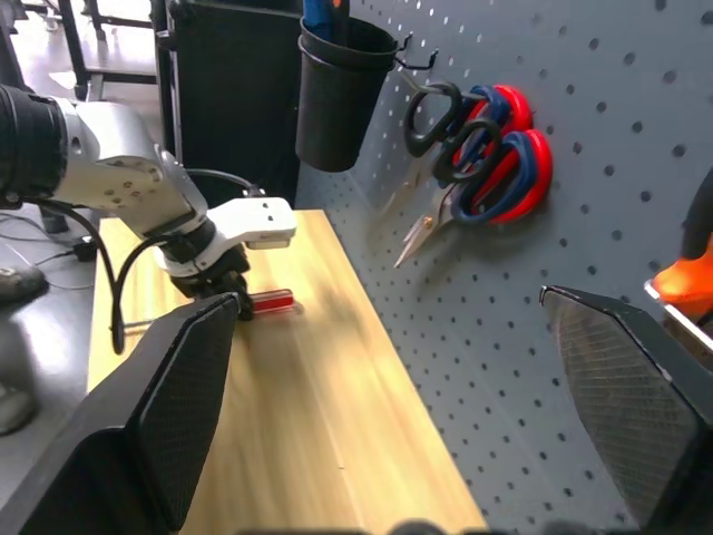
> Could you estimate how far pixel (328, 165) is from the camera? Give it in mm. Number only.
408
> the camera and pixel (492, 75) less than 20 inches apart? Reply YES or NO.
YES
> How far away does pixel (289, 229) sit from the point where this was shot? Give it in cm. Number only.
38.5
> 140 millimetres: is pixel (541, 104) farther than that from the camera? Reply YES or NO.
YES
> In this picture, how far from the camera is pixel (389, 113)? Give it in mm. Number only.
432
